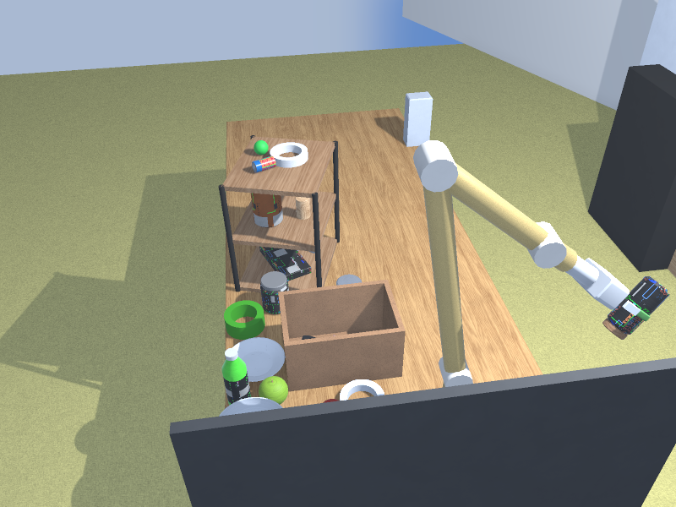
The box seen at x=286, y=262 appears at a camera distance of 6 ft.
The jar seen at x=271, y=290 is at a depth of 6 ft.
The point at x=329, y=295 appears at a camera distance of 5 ft.
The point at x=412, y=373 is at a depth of 5 ft.
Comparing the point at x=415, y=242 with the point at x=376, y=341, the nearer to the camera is the point at x=376, y=341.
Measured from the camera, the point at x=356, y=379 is 5 ft away.
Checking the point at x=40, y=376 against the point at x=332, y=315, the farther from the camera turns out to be the point at x=40, y=376.
